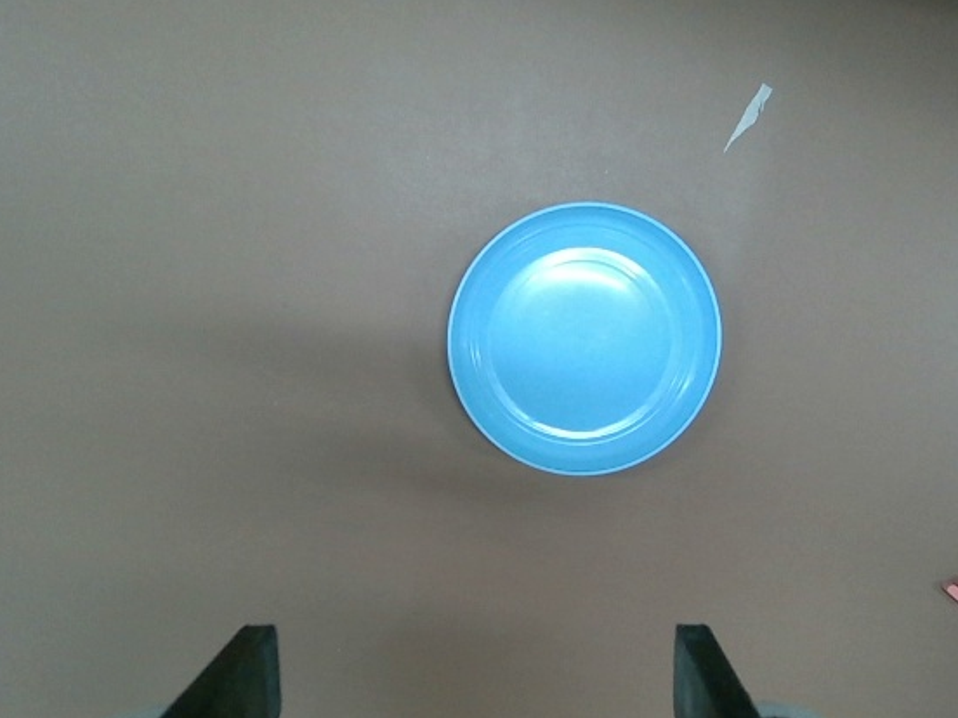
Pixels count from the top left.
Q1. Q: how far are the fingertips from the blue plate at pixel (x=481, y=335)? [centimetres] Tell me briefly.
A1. I estimate 34.0 centimetres.

